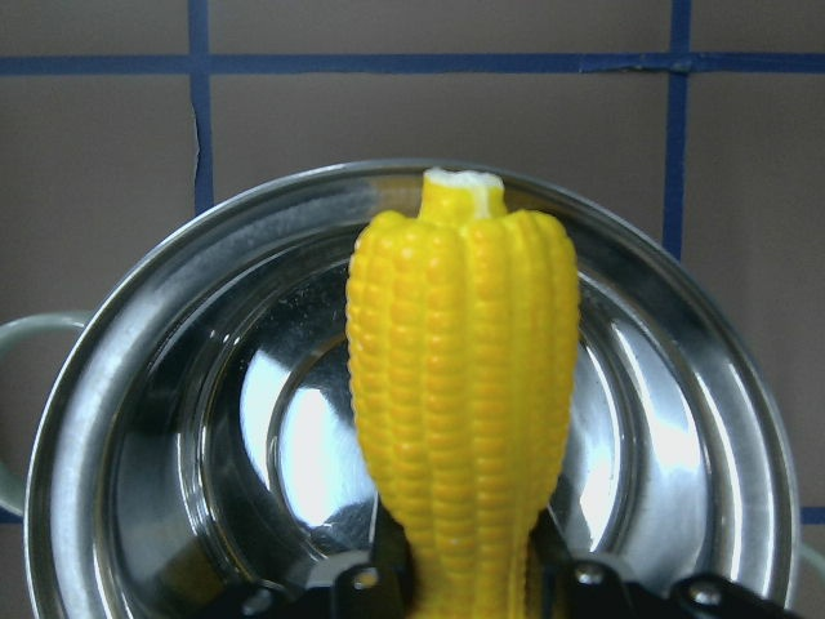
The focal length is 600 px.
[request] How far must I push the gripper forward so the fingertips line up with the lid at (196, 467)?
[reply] Something like 8.7 cm.
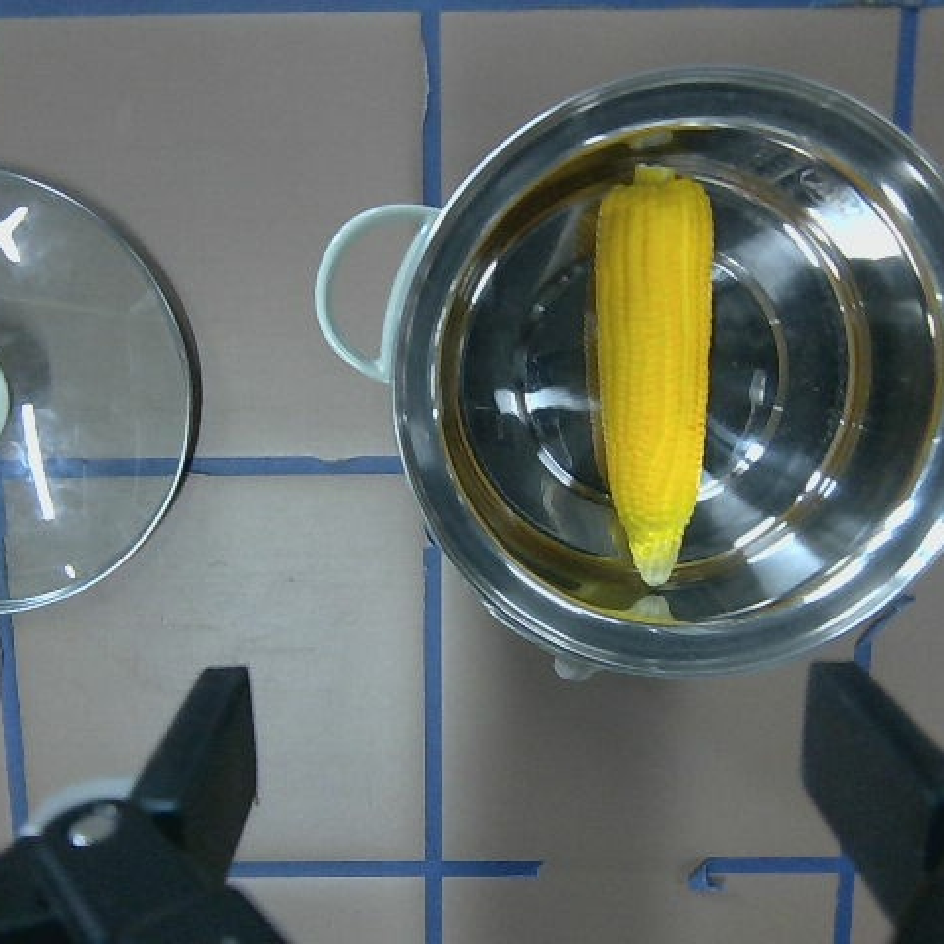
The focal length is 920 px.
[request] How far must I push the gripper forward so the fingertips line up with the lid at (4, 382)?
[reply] Something like 31.0 cm.
